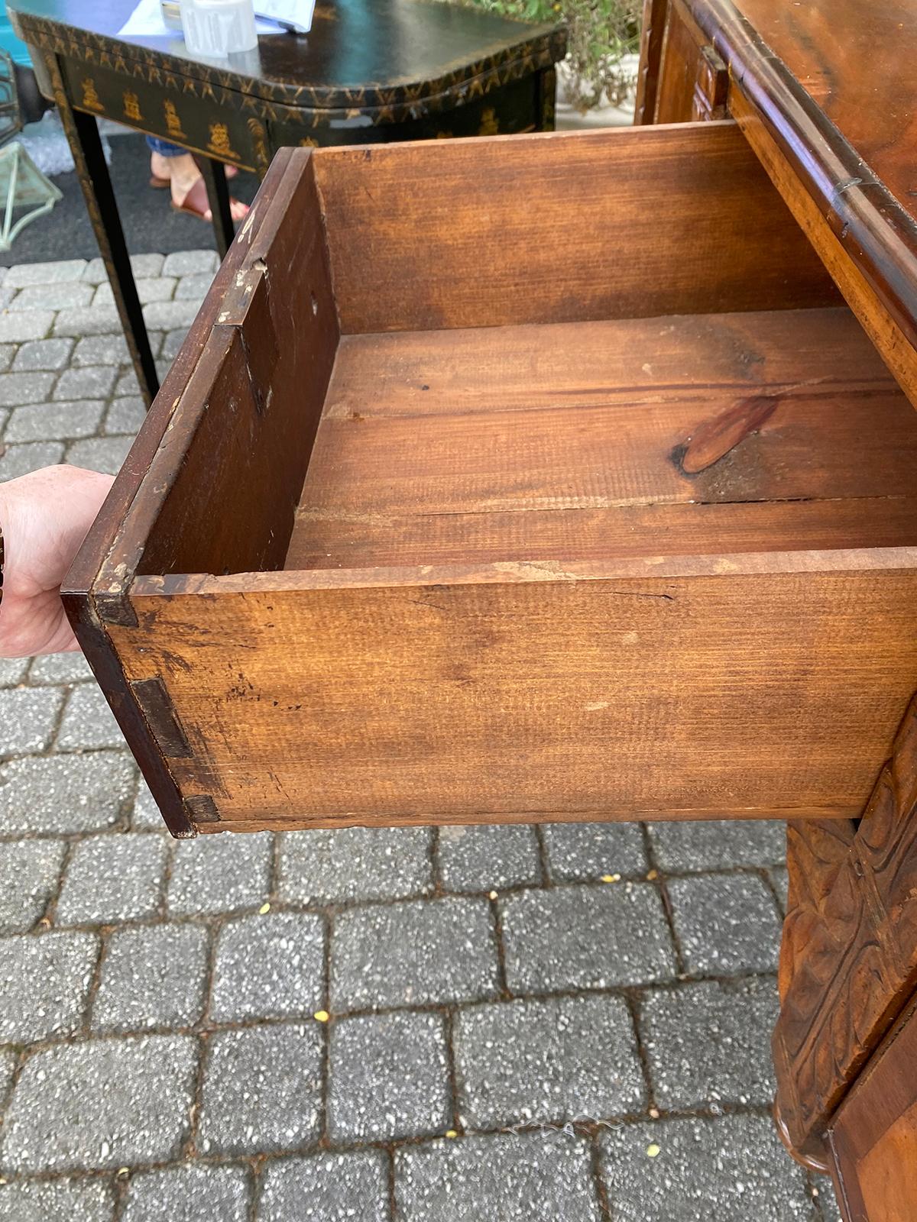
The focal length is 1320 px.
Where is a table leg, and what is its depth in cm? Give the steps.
Position in the image: (107, 229)
Edges: (53, 55), (150, 402)
Apparent size = √((150 − 53)² + (402 − 55)²) = 360 px
True size ≈ 52.2 cm
Depth = focal length × true size / apparent size = 1320 × 52.2 / 360 = 191.4 cm
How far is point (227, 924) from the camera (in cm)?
150.6
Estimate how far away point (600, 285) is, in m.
1.29
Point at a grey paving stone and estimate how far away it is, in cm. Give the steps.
Position in the image: (547, 1061)
Edges: (456, 1066), (637, 1056)
Apparent size = √((637 − 456)² + (1066 − 1056)²) = 181 px
True size ≈ 19.0 cm
Depth = focal length × true size / apparent size = 1320 × 19.0 / 181 = 138.6 cm
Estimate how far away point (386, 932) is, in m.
1.49
